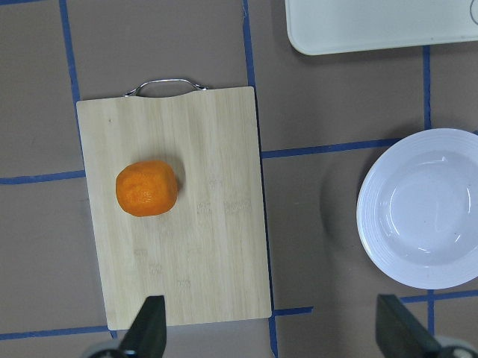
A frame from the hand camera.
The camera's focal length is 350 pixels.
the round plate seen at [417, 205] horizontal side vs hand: right
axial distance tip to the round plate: 339 mm
